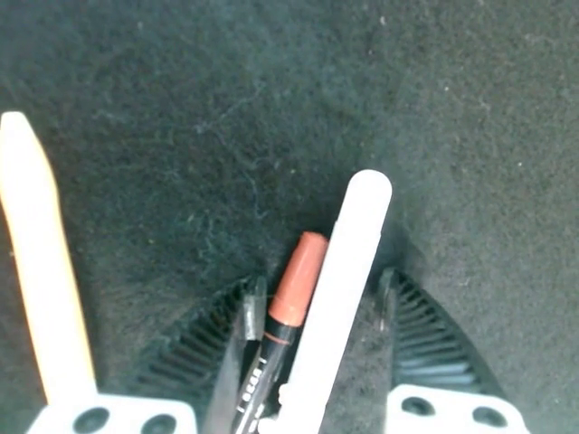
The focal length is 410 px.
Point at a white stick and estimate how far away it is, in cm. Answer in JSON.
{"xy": [349, 259], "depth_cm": 12.2}
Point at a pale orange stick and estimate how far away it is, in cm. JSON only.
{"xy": [37, 271], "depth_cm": 11.9}
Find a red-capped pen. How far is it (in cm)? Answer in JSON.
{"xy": [291, 287], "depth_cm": 12.6}
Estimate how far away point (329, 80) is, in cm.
12.6
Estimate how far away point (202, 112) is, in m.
0.123
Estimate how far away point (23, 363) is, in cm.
12.9
